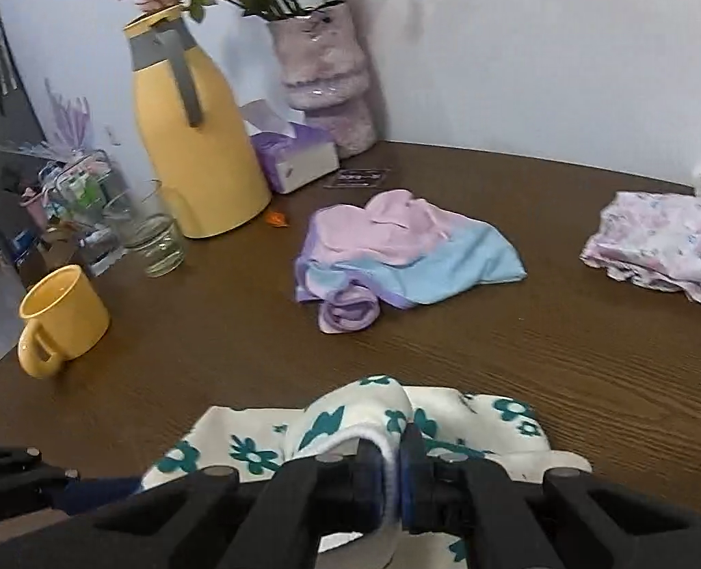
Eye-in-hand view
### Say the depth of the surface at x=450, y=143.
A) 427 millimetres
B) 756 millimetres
B

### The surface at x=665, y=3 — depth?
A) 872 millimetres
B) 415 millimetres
B

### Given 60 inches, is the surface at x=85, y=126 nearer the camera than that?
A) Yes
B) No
B

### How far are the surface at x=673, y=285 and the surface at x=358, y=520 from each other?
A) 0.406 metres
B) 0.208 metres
A

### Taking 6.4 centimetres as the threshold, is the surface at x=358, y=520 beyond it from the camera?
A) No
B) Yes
B

